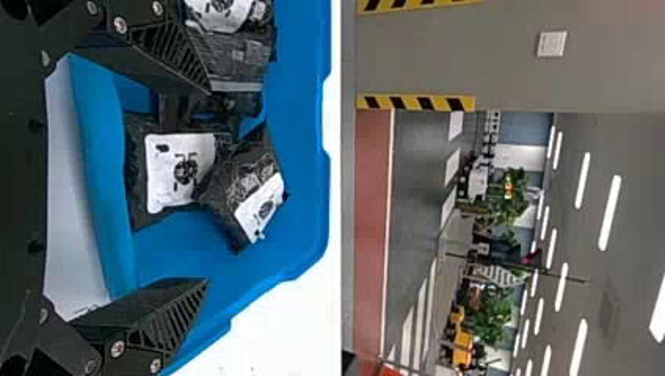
### How much further away from here is point 603,287 than point 283,137?
A: 10.39 m B: 4.94 m C: 2.35 m D: 21.85 m
B

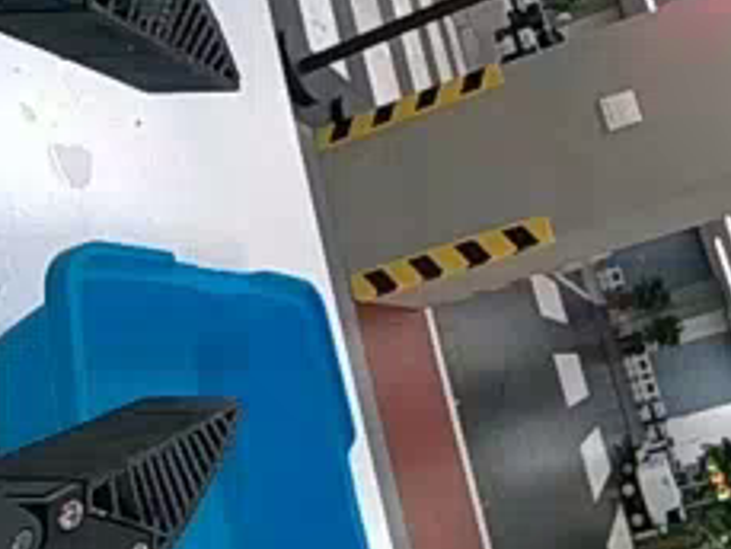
### How much further away from here is point 375,260 than point 687,106?
A: 0.30 m B: 0.22 m C: 0.42 m D: 0.59 m
C

